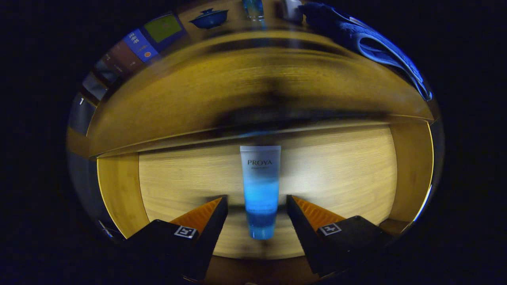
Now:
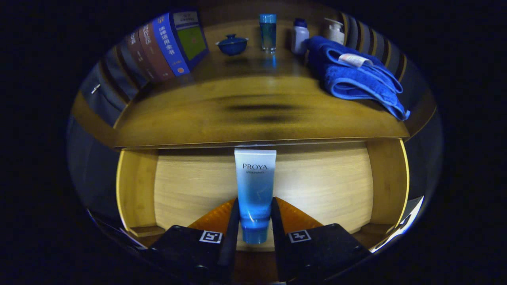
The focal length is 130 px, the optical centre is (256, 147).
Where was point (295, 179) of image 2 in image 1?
[309, 173]
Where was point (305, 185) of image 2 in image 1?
[322, 179]
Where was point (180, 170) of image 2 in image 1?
[165, 170]
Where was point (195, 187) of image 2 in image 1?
[184, 190]
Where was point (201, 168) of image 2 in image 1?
[186, 166]
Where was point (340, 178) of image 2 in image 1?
[362, 167]
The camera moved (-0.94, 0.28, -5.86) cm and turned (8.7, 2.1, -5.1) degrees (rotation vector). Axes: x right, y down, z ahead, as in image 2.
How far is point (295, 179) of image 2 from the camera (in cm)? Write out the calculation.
Same point in image 1: (309, 173)
Lens distortion: too large to triangulate
Depth ~ 19.8 cm
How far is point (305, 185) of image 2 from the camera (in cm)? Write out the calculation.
Same point in image 1: (322, 179)
Lens distortion: too large to triangulate
Depth ~ 19.4 cm
